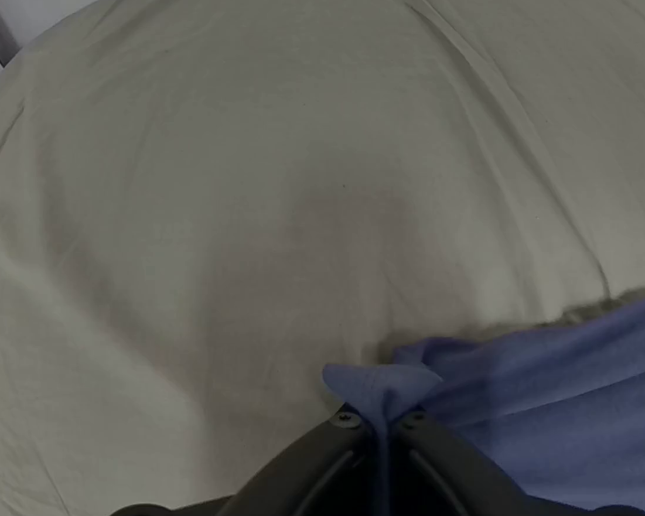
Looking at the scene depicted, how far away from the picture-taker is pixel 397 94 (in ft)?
0.532

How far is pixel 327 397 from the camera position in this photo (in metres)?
0.106

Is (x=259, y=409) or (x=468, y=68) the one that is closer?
(x=259, y=409)

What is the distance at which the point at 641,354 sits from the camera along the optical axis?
0.091m

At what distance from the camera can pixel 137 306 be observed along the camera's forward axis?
132 mm

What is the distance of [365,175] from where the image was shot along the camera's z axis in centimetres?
14.1

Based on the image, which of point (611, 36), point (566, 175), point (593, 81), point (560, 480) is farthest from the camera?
point (611, 36)

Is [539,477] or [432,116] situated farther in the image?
[432,116]

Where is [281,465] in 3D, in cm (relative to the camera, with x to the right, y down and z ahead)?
(-1.2, 4.9, 7.0)

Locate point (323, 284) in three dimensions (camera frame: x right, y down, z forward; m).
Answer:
(0.000, 0.010, 0.123)

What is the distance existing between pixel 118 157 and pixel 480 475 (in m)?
0.225

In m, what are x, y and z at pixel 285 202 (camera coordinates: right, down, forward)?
(-0.016, -0.023, 0.141)

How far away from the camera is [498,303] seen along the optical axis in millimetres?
109

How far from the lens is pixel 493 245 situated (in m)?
0.119

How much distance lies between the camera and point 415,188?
0.135m

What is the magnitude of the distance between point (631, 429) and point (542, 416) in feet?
0.157

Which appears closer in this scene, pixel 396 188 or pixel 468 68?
pixel 396 188

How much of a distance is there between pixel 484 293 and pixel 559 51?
0.210 meters

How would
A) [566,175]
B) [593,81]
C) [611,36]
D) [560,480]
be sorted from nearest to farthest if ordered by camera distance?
[560,480] < [566,175] < [593,81] < [611,36]

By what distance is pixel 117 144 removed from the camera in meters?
0.182

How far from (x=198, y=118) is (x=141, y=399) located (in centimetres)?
14.9

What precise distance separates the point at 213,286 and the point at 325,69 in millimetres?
139
